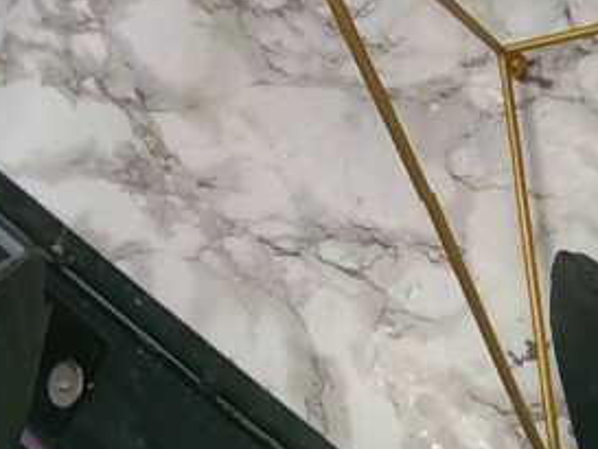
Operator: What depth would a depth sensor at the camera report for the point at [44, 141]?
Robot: 61.0 centimeters
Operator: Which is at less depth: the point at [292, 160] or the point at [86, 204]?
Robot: The point at [292, 160]
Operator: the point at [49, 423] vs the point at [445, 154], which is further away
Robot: The point at [49, 423]
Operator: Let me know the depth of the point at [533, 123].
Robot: 40.5 centimeters
